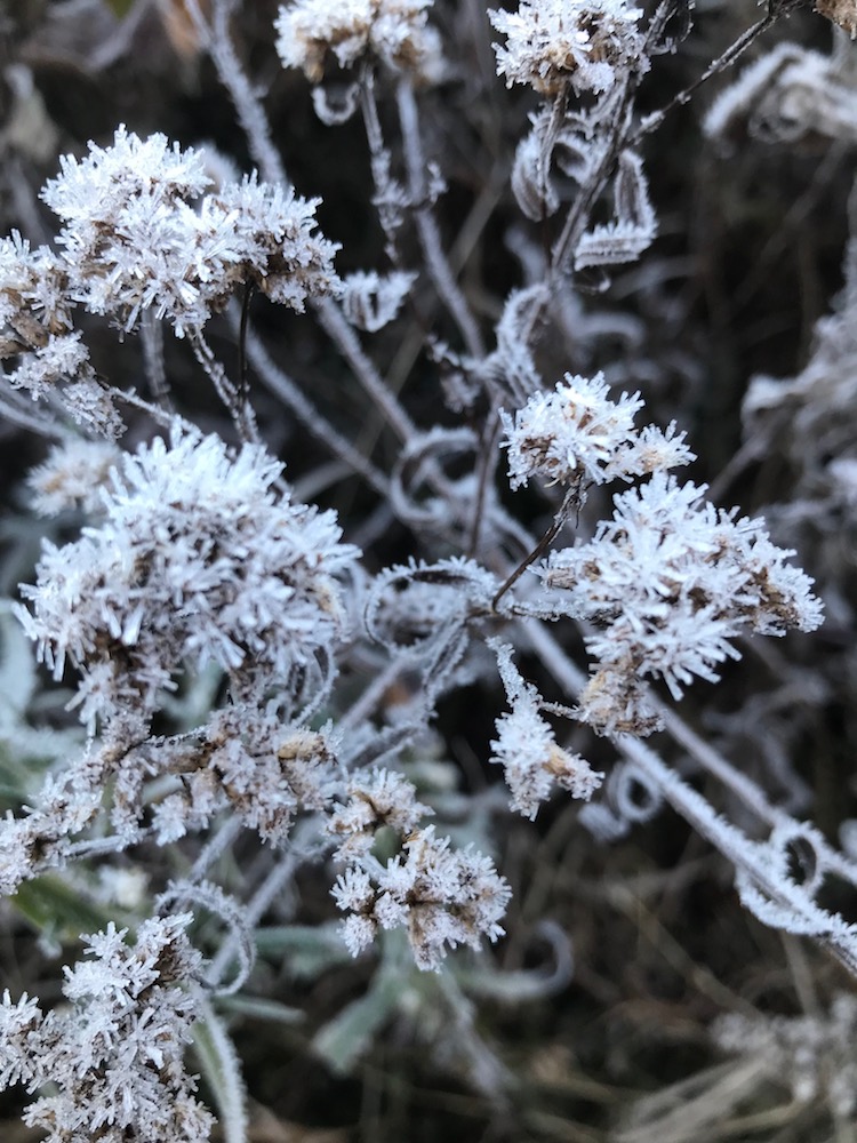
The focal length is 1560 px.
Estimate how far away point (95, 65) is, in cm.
32.0
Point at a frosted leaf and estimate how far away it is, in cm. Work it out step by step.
Position in the image: (625, 222)
Endpoints: (601, 265), (641, 160)
Size in the image = √((641 − 601)² + (265 − 160)²) = 112 px
Physical size ≈ 1.6 cm
Distance = focal length × physical size ÷ size in the image = 1560 × 1.6 ÷ 112 = 22.3 cm
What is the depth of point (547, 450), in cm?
18.3
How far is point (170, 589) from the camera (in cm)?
17.6
